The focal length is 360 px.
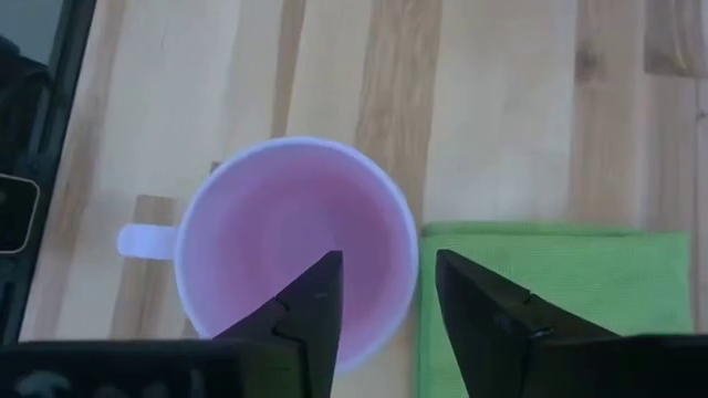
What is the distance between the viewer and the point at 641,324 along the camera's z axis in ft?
0.63

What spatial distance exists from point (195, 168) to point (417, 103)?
0.15 meters

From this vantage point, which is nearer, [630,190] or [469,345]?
[469,345]

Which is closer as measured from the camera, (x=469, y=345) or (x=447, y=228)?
(x=469, y=345)

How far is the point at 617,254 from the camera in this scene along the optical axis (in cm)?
19.5

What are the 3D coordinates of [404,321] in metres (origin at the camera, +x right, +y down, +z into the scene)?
(0.029, 0.070, 0.211)

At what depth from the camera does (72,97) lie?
0.23m

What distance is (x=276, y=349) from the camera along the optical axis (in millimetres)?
48

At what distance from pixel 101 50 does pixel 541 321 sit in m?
0.29

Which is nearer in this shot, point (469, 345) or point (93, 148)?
point (469, 345)

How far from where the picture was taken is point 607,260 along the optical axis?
7.69 inches

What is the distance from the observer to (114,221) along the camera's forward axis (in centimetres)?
22.3

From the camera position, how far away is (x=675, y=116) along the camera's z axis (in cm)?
22.4

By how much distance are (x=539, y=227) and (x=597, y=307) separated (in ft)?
0.17

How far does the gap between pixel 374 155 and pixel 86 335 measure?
0.20 metres

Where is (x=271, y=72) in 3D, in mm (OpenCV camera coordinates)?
(-54, -84, 234)

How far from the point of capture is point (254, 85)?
23.3 centimetres
